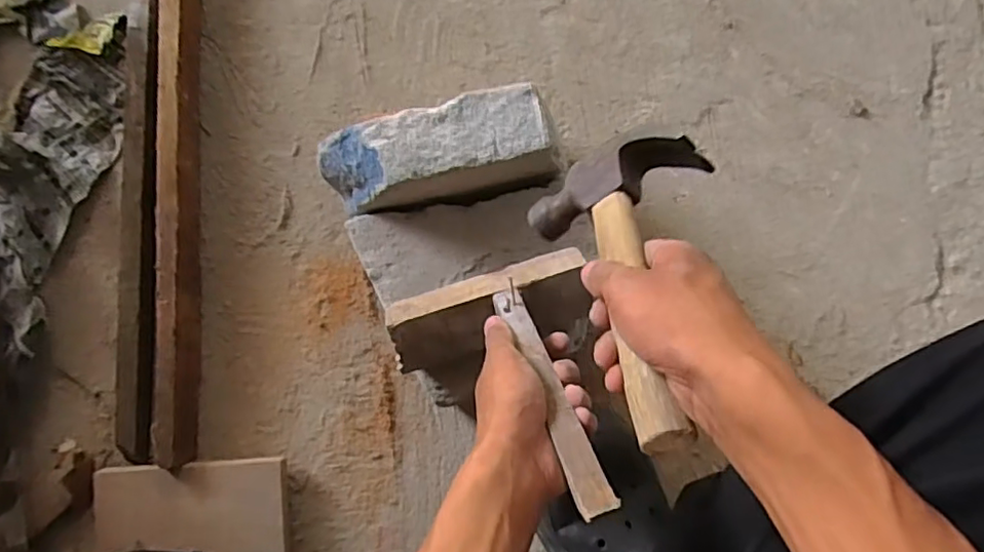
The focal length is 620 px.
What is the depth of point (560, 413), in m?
0.412
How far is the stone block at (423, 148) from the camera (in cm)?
53.1
